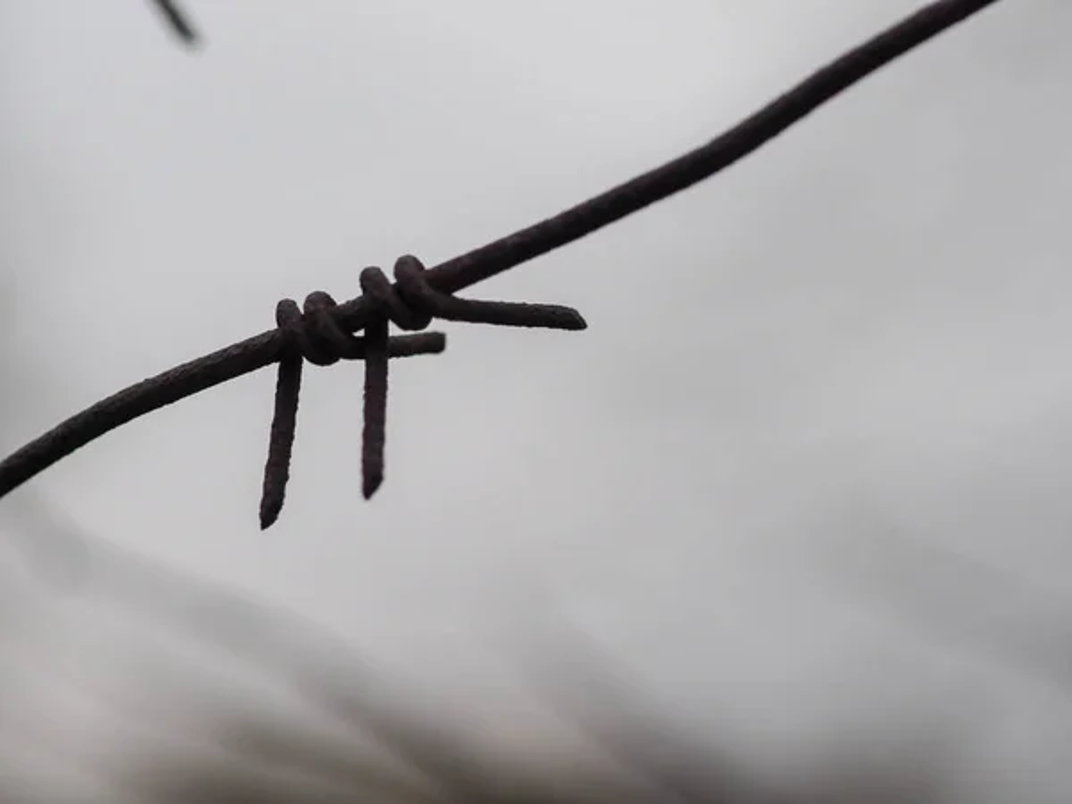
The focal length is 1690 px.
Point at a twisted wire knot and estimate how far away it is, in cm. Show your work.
Position in the image: (376, 352)
Edge pixels: (272, 424), (558, 306)
Apparent span = √((558 − 272)² + (424 − 306)²) = 309 px
True span ≈ 3.0 cm
Distance = focal length × true span / apparent span = 1690 × 3.0 / 309 = 16.4 cm
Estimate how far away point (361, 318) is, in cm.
16.7
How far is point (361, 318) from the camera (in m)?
0.167
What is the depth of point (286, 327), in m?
0.168
